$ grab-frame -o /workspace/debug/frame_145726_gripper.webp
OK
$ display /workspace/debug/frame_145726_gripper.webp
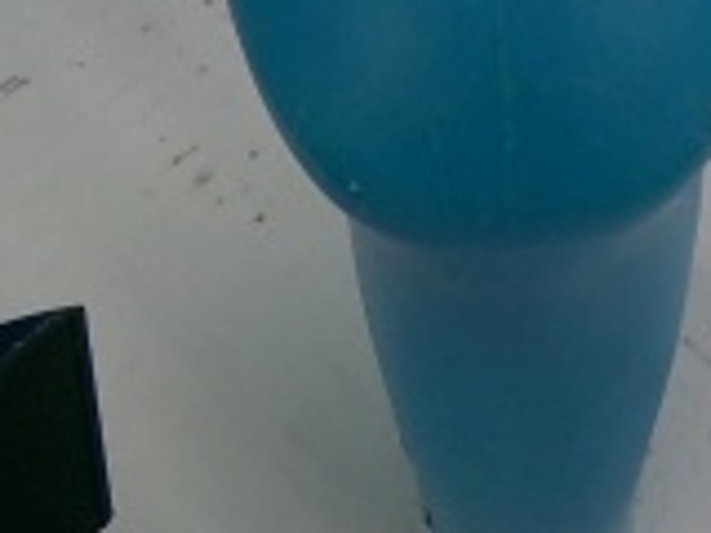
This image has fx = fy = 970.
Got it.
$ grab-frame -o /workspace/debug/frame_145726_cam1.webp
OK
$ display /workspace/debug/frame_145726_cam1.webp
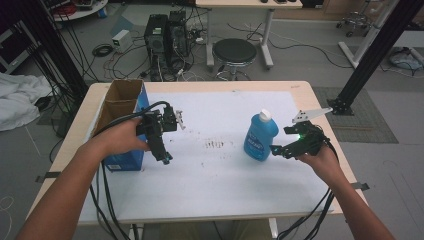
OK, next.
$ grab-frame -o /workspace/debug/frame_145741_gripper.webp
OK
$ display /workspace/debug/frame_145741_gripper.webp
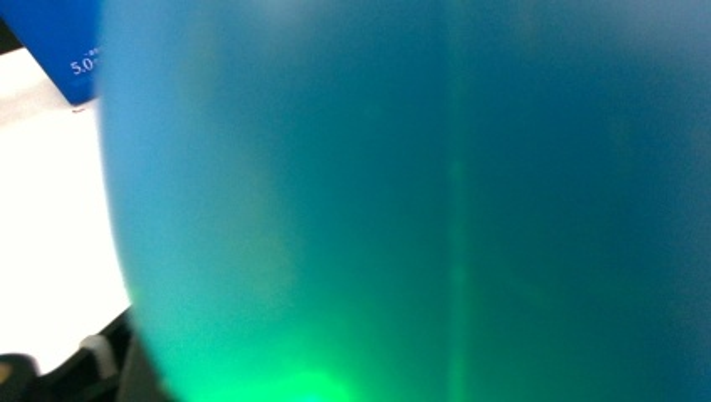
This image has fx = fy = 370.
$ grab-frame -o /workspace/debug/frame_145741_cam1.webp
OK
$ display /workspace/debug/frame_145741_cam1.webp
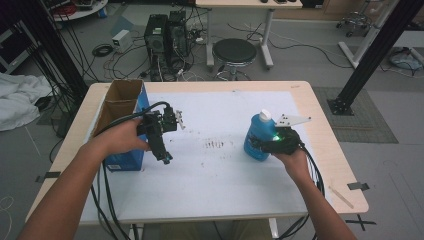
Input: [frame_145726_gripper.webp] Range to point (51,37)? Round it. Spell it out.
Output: thirty-one centimetres
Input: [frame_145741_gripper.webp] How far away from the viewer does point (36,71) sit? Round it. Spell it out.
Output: forty-one centimetres
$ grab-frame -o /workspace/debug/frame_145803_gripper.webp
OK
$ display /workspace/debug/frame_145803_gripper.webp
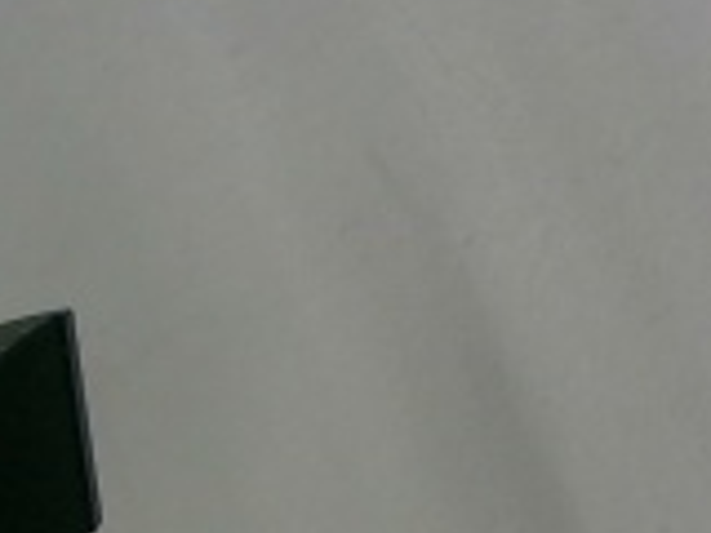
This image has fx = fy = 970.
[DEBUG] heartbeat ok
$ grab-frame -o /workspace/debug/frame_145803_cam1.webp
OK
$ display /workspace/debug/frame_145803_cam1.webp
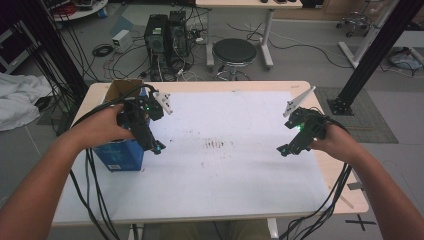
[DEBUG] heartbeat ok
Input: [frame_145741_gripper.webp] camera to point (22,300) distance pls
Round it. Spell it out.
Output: twenty centimetres
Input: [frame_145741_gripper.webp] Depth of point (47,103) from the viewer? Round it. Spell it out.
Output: thirty-six centimetres
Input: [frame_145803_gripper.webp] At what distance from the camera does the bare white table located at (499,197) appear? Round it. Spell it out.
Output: twenty-five centimetres
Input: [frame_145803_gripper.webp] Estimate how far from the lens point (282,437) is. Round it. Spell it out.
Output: twenty-four centimetres
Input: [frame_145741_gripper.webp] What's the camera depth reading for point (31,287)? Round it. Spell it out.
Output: twenty centimetres
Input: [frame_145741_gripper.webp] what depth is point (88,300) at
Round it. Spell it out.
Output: nineteen centimetres
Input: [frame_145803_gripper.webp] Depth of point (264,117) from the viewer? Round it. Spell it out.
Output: twenty-six centimetres
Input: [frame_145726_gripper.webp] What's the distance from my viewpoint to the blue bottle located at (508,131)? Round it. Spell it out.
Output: seven centimetres
